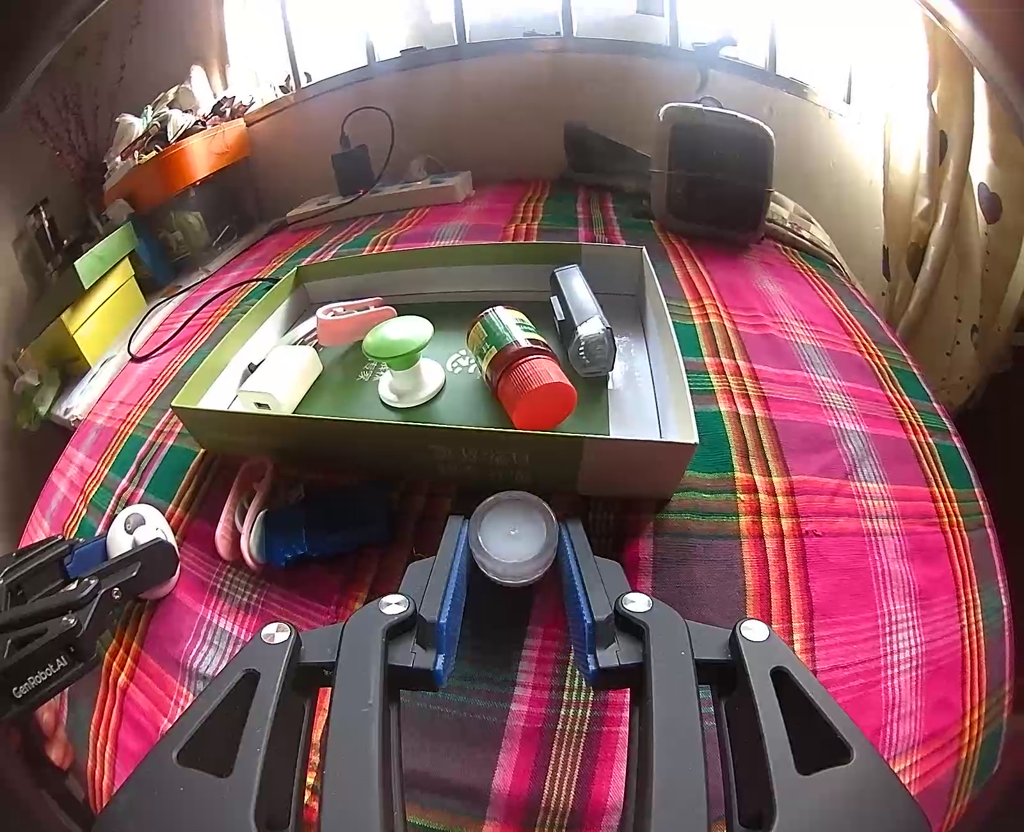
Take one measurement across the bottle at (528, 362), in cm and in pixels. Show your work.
Physical span ≈ 2.9 cm
Opposite edges: (490, 387), (550, 349)
Span in pixels = √((550 − 490)² + (387 − 349)²) = 71 px
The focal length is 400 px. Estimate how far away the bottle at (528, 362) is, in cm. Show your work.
Distance = focal length × physical span / span in pixels = 400 × 2.9 / 71 = 16.3 cm
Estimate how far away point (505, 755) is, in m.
0.09
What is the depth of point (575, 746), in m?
0.09
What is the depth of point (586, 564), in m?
0.09
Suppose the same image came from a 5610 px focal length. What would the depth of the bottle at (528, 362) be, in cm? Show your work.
Distance = focal length × physical span / span in pixels = 5610 × 2.9 / 71 = 229.1 cm
